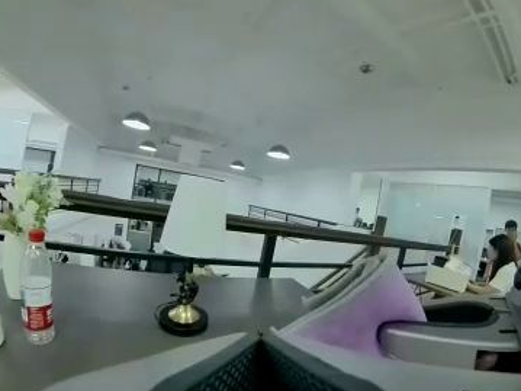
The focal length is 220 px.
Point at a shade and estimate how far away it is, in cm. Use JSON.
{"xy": [196, 221], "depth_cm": 46.2}
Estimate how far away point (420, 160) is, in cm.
306.4
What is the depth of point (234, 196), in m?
7.42
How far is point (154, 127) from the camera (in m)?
5.38
